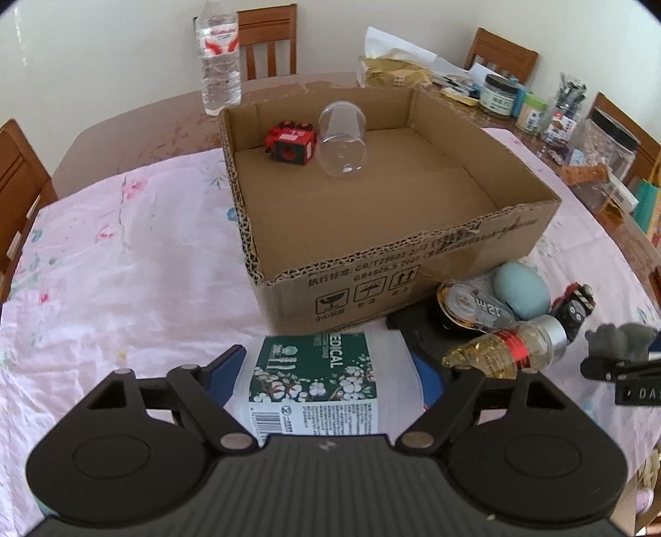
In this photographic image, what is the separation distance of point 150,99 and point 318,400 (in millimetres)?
1293

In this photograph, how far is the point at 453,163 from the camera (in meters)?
0.321

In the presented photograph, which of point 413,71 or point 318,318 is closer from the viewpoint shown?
point 318,318

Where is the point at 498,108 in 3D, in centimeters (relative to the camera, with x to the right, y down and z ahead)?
(33.1, -32.7, 46.5)

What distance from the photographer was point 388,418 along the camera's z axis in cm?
17.5

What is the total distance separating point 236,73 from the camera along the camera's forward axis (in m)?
0.378

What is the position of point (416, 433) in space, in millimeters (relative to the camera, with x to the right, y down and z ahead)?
(20, 35, 60)

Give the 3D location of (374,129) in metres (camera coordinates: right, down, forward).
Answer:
(0.061, -0.192, 0.366)

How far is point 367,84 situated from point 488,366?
503 mm

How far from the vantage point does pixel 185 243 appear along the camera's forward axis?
25.0 centimetres

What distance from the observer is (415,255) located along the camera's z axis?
0.168 m

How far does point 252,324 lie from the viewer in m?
0.209

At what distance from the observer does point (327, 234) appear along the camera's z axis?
245 millimetres

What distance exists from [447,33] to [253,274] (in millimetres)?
1610

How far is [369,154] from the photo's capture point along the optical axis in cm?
32.8

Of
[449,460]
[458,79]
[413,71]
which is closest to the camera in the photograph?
[449,460]

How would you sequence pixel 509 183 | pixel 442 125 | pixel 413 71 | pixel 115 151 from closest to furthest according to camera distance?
pixel 509 183 < pixel 442 125 < pixel 115 151 < pixel 413 71

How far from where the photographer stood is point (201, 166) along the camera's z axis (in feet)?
1.043

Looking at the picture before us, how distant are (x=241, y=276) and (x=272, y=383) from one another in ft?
0.413

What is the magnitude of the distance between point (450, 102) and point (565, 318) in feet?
1.644

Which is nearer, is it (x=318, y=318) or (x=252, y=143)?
(x=318, y=318)

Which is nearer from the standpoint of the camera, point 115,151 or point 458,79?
point 115,151

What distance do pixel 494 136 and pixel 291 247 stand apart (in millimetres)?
414
